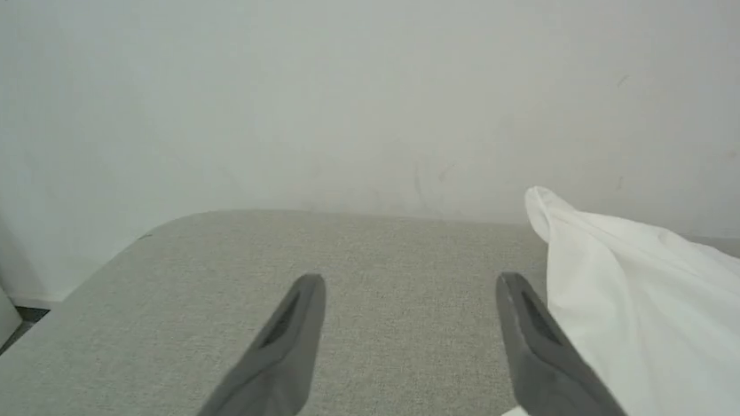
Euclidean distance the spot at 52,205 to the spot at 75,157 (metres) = 0.124
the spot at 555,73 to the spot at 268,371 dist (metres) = 0.499
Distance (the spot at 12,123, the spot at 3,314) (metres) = 0.393
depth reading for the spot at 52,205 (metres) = 0.766
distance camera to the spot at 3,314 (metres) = 0.862
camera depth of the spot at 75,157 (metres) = 0.701
